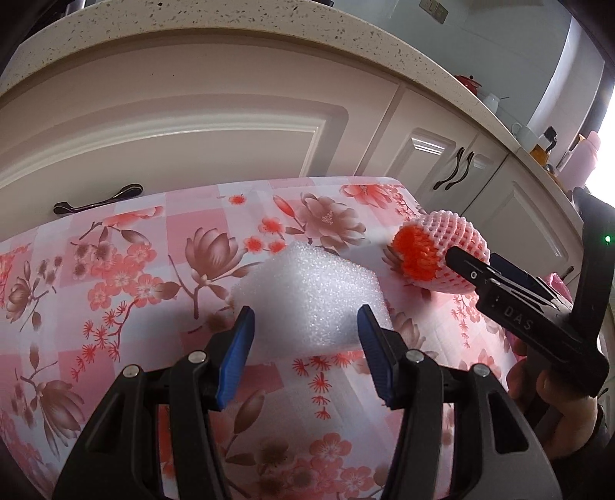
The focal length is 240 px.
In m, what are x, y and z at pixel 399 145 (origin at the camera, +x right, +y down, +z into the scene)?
(0.148, -0.171, 0.328)

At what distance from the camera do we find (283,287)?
116 millimetres

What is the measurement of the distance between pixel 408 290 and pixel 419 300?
1.6cm

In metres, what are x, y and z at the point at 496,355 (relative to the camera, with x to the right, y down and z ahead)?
(0.233, 0.125, 0.199)

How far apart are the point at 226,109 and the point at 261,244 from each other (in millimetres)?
138

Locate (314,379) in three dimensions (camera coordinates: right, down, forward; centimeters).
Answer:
(0.6, 8.7, 14.7)

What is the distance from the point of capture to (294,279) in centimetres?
11.7

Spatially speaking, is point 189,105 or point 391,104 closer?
point 189,105

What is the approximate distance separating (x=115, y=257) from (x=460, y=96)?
0.455 meters

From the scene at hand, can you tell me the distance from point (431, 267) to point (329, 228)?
4.22 inches

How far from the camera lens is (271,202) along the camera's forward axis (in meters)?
0.238

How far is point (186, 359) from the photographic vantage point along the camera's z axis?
0.073 m

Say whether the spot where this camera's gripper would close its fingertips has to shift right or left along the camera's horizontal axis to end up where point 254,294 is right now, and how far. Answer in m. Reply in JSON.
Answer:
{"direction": "left", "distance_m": 0.027}

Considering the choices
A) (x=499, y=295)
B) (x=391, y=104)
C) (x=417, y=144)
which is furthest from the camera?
(x=417, y=144)

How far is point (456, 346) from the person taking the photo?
19.4cm

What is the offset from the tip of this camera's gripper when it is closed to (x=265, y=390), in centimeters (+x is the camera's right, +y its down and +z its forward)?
(-2.6, 5.3, 0.3)

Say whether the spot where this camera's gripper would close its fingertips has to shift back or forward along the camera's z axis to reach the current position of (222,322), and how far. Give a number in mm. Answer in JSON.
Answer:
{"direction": "forward", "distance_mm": 22}

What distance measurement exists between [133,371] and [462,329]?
0.280 metres

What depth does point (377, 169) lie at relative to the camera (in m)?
0.359

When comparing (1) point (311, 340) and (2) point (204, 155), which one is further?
(2) point (204, 155)

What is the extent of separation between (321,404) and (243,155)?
0.823ft

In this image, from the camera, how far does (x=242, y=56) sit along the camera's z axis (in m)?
0.148

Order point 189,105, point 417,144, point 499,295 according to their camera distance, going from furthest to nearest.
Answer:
1. point 417,144
2. point 189,105
3. point 499,295

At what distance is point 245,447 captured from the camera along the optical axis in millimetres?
106

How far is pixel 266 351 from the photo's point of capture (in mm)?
114

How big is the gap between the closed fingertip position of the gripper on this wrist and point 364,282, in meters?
0.042

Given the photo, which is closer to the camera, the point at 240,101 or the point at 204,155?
the point at 240,101
